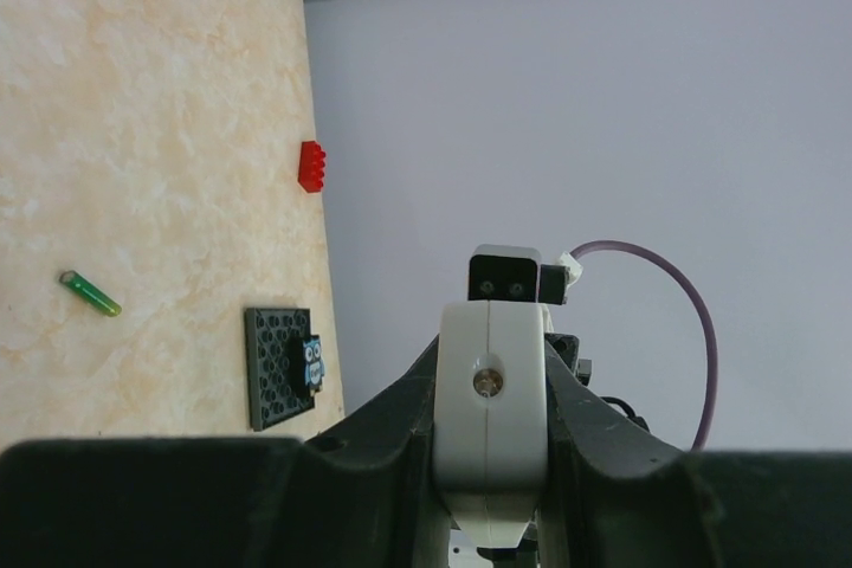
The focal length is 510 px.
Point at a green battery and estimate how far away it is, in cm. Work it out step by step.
Pixel: (89, 296)
Opposite edges: (62, 273), (119, 313)
Apparent size = √((119 - 62)² + (313 - 273)²) = 70 px
Physical size ≈ 4.4 cm
Depth = focal length × physical size / apparent size = 510 × 4.4 / 70 = 32.1 cm
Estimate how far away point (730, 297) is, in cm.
78.0
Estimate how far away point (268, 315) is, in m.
0.559
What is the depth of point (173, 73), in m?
0.450
